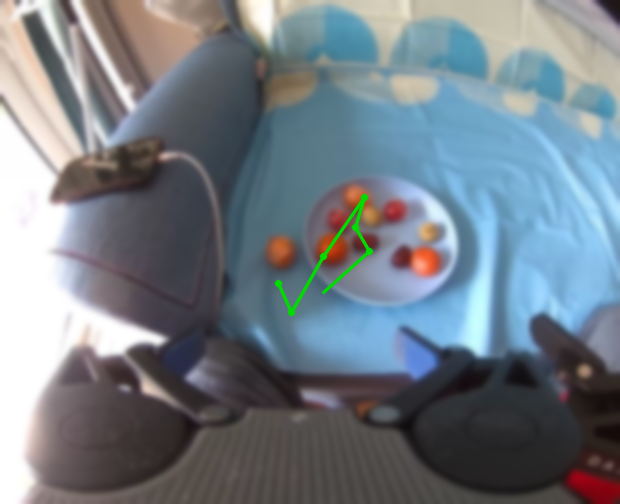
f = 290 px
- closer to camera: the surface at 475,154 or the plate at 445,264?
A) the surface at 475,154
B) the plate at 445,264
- B
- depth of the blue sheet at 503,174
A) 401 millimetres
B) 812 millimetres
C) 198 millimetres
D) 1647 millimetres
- A
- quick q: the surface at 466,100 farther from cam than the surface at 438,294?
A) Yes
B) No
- A
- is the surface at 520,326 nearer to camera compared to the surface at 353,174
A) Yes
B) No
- A
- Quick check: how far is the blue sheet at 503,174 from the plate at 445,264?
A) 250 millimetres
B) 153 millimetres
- A
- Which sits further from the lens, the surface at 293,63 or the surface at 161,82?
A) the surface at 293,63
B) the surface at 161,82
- A
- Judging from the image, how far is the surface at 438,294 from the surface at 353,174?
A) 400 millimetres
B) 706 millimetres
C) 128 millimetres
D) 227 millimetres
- D
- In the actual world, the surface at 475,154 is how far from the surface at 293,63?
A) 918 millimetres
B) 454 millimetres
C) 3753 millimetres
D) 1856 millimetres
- B
